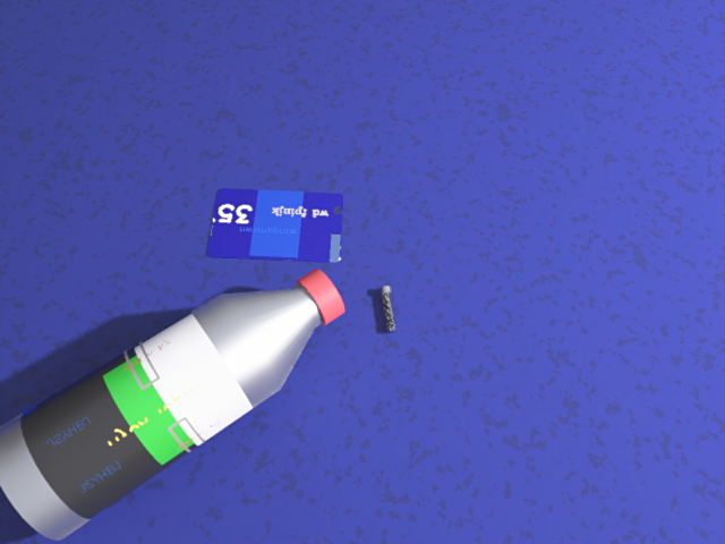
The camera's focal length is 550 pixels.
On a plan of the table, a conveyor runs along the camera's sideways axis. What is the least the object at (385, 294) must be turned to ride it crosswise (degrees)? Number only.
11
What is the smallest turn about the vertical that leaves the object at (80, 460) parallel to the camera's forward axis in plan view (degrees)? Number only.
49
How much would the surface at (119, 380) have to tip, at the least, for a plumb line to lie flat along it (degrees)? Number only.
75
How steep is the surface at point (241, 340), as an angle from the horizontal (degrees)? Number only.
16
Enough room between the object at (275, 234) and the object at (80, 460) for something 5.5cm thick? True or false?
False
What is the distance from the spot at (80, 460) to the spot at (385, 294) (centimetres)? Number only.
18.4
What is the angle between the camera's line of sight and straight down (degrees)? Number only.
27
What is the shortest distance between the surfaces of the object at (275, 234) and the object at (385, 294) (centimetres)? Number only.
3.3
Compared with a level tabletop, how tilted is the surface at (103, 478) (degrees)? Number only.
54
